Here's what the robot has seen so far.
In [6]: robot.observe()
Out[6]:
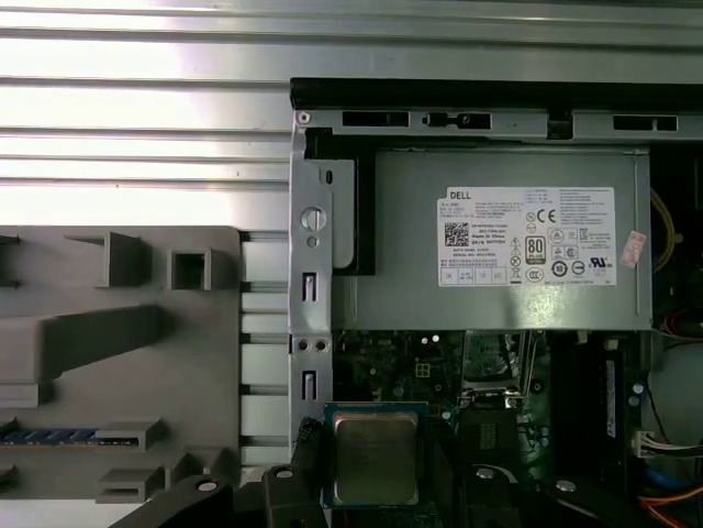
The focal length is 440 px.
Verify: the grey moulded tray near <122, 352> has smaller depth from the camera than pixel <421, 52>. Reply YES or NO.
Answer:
YES
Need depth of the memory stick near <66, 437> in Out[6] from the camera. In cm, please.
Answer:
Depth: 31.2 cm.
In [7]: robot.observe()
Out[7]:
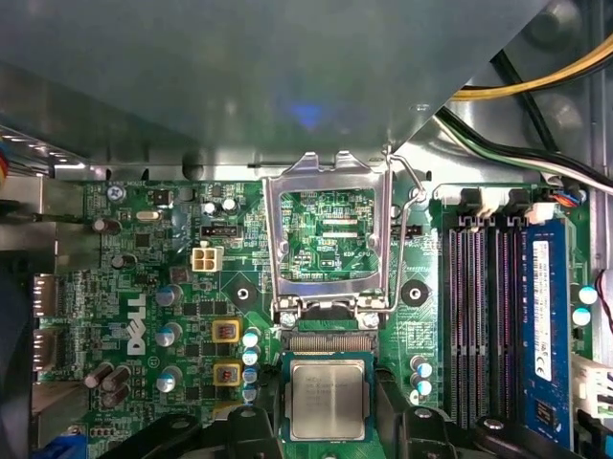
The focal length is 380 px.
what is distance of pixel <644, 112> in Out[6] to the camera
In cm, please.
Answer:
Maybe 17.9 cm.
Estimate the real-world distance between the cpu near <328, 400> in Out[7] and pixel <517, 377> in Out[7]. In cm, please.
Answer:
That's roughly 8.2 cm.
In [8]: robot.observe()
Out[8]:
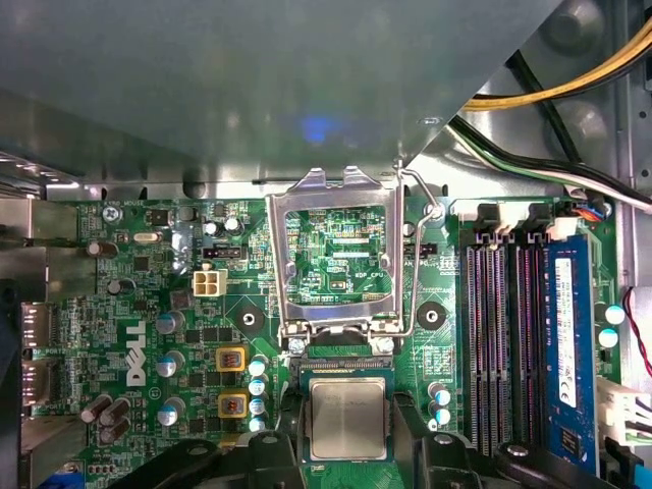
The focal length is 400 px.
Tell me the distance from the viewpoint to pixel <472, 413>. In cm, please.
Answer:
Estimated at 16.3 cm.
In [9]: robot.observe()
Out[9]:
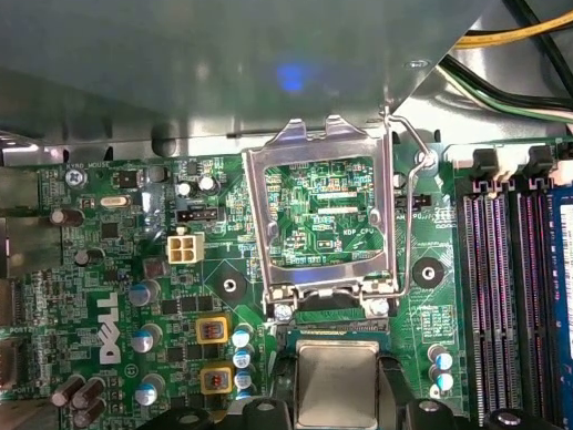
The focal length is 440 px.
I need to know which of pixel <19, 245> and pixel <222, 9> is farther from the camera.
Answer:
It's pixel <19, 245>.
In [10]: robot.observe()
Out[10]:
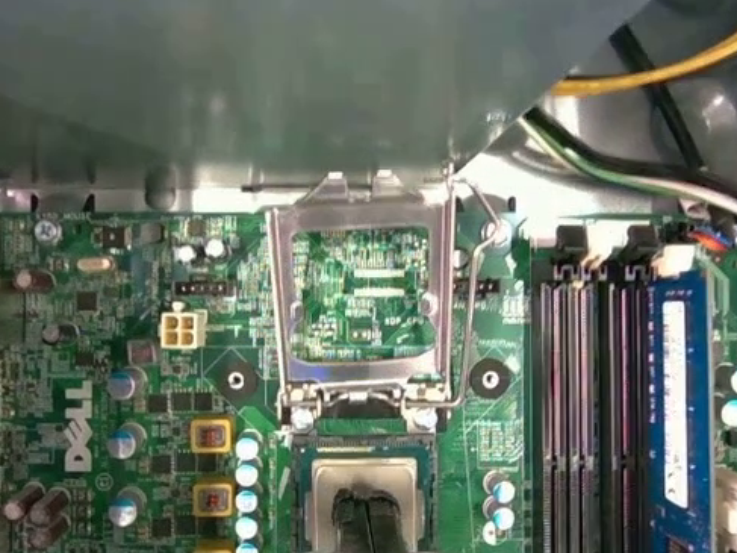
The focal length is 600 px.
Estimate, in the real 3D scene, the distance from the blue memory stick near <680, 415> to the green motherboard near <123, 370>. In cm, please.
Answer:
Best guess: 15.4 cm.
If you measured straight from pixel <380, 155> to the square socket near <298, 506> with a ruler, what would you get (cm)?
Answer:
Around 10.2 cm, point to point.
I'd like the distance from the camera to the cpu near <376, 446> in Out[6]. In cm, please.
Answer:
The cpu near <376, 446> in Out[6] sits about 14.7 cm away.
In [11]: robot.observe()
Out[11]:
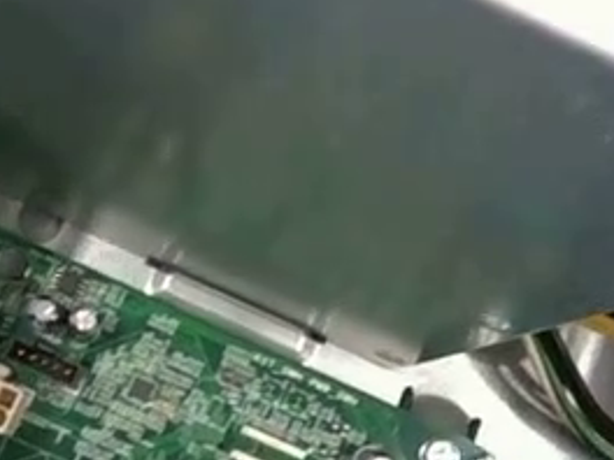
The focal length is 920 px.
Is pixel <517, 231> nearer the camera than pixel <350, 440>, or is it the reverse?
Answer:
pixel <517, 231>
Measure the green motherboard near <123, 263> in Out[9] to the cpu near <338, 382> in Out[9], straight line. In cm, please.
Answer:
Looks like 9.1 cm.
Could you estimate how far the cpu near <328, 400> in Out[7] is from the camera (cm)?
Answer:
Its depth is about 15.0 cm.
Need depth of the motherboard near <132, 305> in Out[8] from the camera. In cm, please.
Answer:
Roughly 16.5 cm from the viewpoint.
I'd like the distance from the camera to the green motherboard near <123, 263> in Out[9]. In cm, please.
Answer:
Maybe 16.9 cm.
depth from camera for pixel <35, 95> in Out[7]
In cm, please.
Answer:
9.3 cm.
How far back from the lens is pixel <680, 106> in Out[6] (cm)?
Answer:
It's 17.8 cm away.
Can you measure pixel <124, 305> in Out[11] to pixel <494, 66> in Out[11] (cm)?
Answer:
My estimate is 13.8 cm.
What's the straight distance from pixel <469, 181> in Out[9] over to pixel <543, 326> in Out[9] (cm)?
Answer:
They're about 6.0 cm apart.
